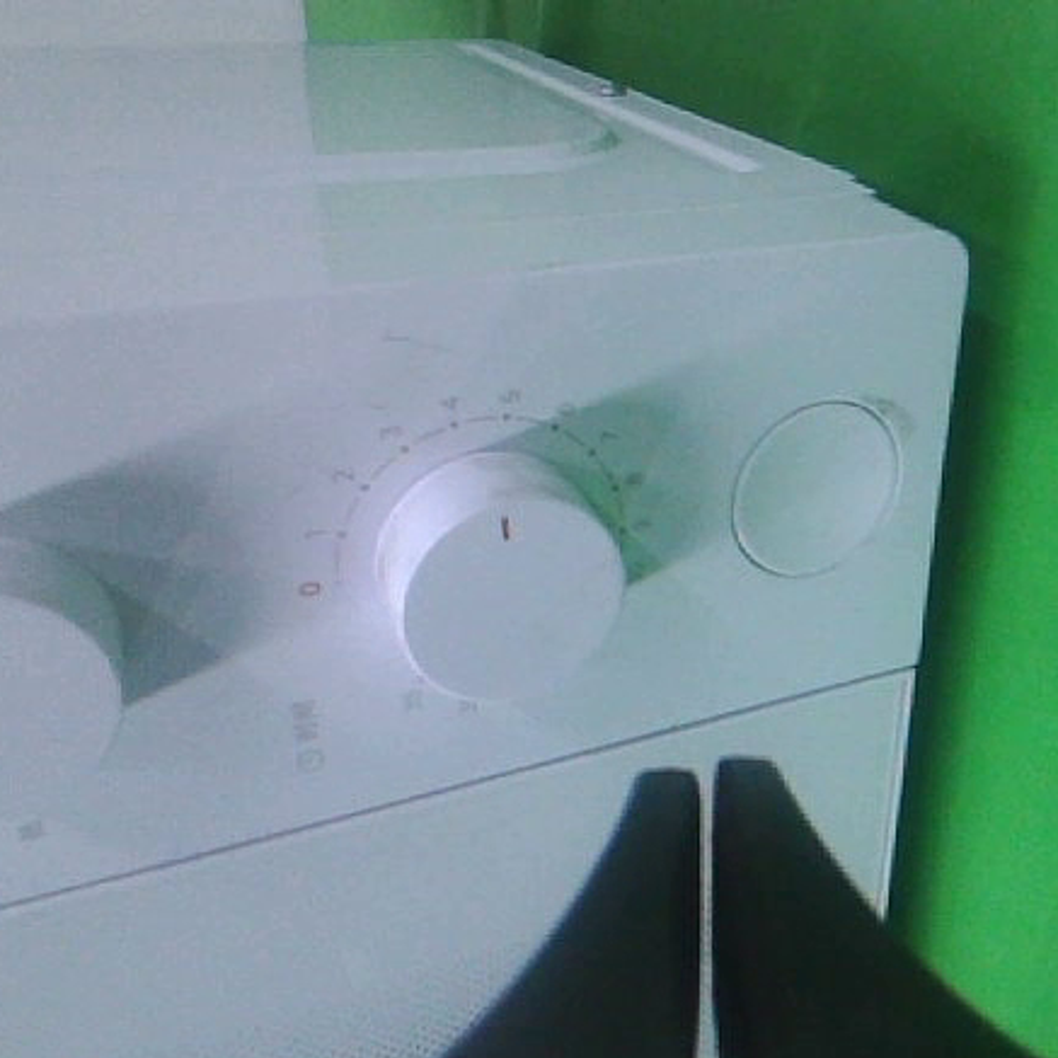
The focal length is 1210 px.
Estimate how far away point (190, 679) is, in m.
0.188
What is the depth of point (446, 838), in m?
0.222
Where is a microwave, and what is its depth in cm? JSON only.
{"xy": [391, 216], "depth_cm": 20.7}
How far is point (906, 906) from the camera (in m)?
0.283
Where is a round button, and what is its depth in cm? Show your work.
Pixel: (814, 487)
Endpoints: (753, 563), (876, 413)
Apparent size = sqrt((876 - 753)^2 + (563 - 413)^2) = 194 px
Actual size ≈ 3.4 cm
Depth = focal length * actual size / apparent size = 1210 * 3.4 / 194 = 21.2 cm
